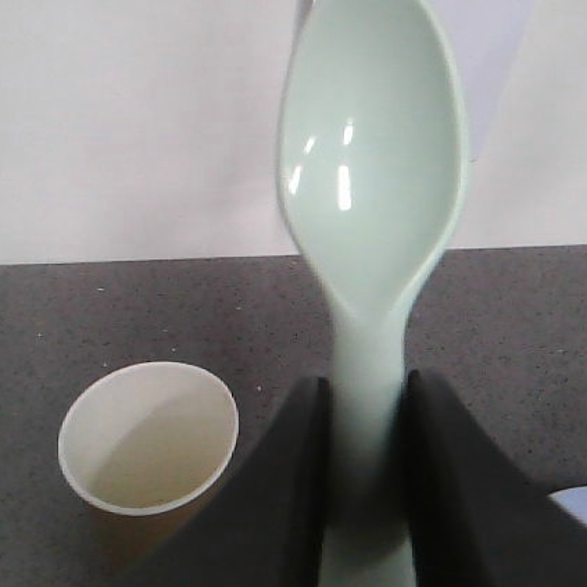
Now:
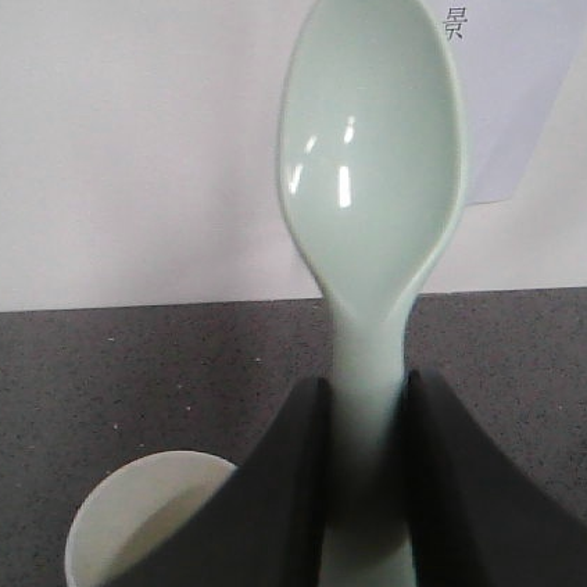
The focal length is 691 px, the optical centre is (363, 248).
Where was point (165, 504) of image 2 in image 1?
[150, 414]
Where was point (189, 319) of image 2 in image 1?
[174, 273]
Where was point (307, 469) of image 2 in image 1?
on the gripper
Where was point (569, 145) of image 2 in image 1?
[527, 105]
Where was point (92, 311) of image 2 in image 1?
[82, 265]
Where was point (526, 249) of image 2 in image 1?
[491, 207]
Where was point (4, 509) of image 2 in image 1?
[2, 435]
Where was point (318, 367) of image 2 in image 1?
[295, 316]
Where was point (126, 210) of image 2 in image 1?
[113, 166]
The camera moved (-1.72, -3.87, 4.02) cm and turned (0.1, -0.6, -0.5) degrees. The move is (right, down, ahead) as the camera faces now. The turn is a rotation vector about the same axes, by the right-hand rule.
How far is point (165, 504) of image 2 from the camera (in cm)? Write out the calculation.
In image 1: (150, 414)
Lens distortion: small
Without the rotation = (150, 414) rotated by (-0.1, 0.6, 0.5) degrees = (156, 413)
Disparity in y = 413 - 504 = -91 px
Pixels from centre = 413 - 248 = 165 px
Depth = (focal length × move down - pixels from centre × move ahead) / disparity = (691 × (-3.87) - 165 × 4.02) / (-91) = (-2674.17 - 663.3) / (-91) = -3337.47 / (-91) = 36.7 cm
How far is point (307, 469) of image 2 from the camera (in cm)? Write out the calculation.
In image 1: it moves with the camera, so can't triangulate
Depth by eye ≈ 8.7 cm
